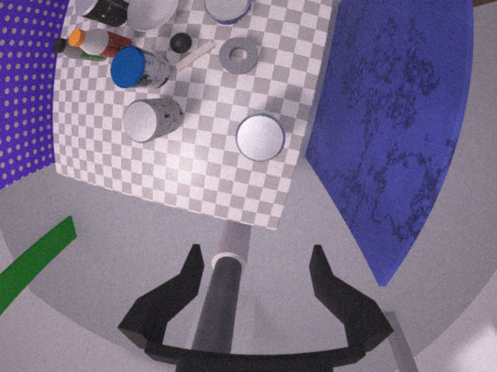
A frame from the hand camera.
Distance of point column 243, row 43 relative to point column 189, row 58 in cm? 10.9
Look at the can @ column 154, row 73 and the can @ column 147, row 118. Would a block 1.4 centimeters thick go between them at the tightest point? Yes
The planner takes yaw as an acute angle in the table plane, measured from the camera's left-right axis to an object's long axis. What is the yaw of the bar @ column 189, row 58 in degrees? 31
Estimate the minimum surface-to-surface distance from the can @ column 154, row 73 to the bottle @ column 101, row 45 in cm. 3.8
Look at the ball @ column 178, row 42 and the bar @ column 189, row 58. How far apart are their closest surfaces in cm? 0.8
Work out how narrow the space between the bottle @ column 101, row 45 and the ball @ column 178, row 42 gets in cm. 9.6
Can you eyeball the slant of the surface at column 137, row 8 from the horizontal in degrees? 43
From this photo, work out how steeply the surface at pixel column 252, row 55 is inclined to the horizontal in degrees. 1
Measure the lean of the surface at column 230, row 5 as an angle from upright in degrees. 90
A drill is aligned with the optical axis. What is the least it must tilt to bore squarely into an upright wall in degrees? 67
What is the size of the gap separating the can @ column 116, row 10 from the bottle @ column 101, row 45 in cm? 4.0
